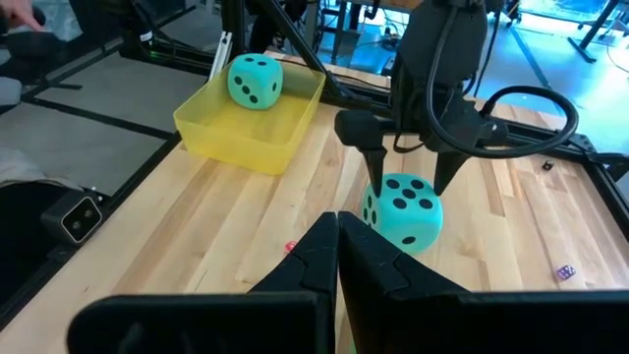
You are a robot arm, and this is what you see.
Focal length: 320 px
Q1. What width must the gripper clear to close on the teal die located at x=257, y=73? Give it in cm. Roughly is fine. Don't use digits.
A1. Ten centimetres.

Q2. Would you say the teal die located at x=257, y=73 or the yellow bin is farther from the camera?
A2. The teal die.

